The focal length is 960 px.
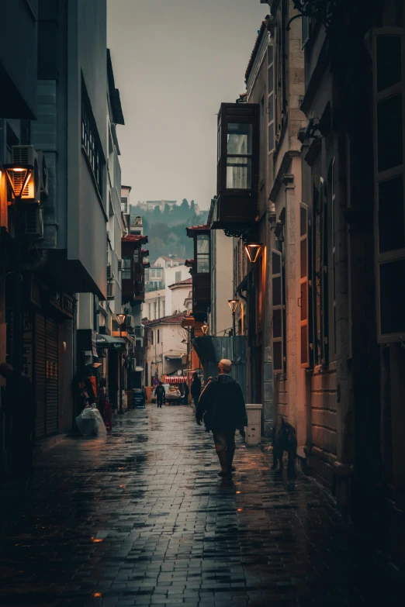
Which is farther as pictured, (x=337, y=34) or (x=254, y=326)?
(x=254, y=326)

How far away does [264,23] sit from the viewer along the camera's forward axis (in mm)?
25906

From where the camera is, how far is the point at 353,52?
9.41 metres

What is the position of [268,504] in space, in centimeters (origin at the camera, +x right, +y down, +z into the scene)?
(79, 238, 1140)

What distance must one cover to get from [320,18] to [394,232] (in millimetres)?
3249

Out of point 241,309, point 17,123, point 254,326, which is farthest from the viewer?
point 241,309

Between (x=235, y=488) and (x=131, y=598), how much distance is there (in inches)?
264

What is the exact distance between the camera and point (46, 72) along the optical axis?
64.1 ft

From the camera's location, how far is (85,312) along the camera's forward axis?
117 ft

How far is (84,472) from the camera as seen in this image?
16.0m

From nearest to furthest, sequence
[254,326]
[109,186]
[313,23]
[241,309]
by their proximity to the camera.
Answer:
[313,23] → [254,326] → [241,309] → [109,186]

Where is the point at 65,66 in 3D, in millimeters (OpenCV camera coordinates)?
(-2812, -4876, 19750)

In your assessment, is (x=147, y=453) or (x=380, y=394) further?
(x=147, y=453)

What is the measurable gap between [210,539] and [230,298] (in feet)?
147

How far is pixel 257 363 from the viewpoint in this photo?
95.6 ft

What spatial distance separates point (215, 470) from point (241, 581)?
8.78 m

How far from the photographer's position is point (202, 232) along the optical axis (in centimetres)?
6347

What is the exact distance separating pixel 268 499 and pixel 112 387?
42355 millimetres

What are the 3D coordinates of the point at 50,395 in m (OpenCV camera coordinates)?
(-4.10, 2.48, 25.88)

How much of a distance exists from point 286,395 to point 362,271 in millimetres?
9857

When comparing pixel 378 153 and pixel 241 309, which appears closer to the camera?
pixel 378 153

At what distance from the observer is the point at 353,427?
970 centimetres

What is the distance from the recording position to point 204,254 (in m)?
62.7
